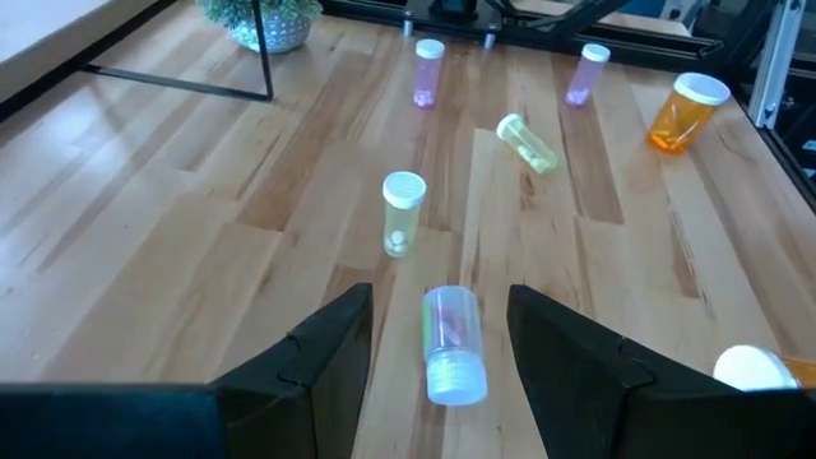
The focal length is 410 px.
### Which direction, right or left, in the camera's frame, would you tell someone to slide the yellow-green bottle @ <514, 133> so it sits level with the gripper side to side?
Left.

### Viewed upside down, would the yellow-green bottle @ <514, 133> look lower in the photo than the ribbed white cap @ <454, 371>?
Yes.

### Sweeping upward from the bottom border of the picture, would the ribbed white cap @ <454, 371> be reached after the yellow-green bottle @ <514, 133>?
No.

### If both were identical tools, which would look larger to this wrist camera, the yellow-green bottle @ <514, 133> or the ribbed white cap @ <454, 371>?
The ribbed white cap.

